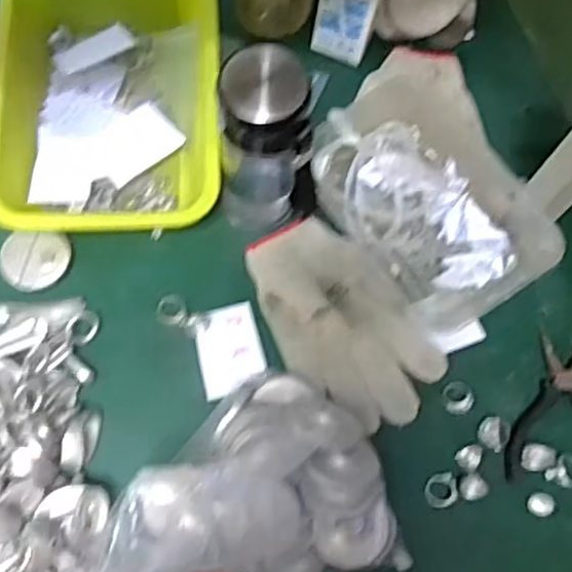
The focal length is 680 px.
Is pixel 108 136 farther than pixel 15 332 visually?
Yes

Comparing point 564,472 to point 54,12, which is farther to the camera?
point 54,12

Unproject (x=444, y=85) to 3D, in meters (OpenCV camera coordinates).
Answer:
(0.155, -0.197, 0.684)

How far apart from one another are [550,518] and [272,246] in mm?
328

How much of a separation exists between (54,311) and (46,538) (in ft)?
0.628

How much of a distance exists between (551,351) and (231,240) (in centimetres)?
30.1

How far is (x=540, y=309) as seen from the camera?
63.1 centimetres

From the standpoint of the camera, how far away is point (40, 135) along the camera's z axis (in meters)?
0.623

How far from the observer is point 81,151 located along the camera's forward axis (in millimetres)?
623

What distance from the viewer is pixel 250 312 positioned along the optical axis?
0.608 metres

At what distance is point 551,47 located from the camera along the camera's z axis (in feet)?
6.070

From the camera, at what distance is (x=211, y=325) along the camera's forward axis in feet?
1.977

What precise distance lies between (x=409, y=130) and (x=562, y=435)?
1.009ft

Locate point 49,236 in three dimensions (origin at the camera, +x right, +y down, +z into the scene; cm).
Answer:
(-21.1, -4.4, 60.2)

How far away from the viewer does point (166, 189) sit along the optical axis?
64.2 centimetres

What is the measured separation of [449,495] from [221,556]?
0.631ft

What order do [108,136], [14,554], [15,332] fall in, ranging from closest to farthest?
[14,554]
[15,332]
[108,136]

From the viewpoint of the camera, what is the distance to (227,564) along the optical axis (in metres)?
0.497

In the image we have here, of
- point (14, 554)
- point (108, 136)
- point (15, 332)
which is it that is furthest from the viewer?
point (108, 136)

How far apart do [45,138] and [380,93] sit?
318mm

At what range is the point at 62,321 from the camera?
1.904ft

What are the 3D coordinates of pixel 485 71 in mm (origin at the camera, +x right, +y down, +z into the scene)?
(207, -223, 726)
